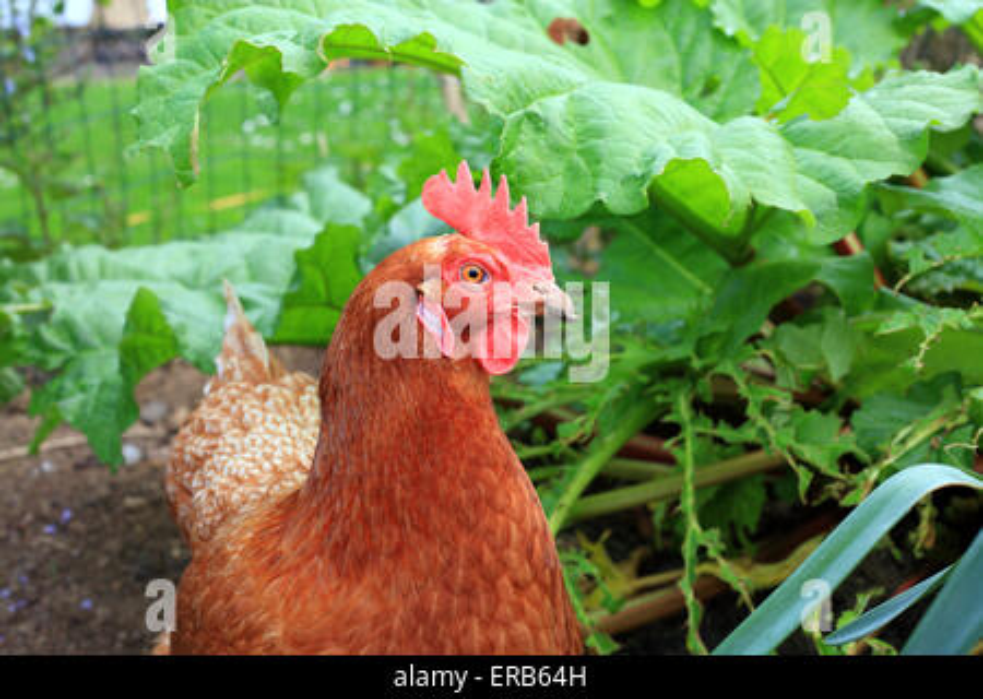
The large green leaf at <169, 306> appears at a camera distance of 772 mm.
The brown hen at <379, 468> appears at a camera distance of 585 mm.
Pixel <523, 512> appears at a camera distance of 594 mm.
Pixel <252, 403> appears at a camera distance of 768 mm.
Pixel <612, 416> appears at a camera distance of 765 mm.
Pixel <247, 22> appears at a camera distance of 627 mm.
